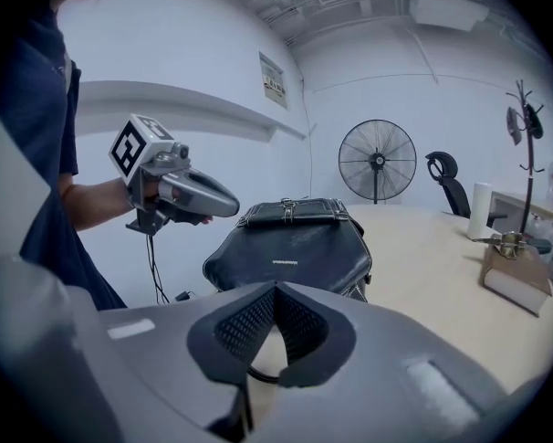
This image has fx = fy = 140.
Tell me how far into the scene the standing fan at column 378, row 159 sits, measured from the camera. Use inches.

Roughly 41.8 in

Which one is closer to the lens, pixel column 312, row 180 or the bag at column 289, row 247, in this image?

The bag at column 289, row 247

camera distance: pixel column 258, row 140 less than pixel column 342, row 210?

No

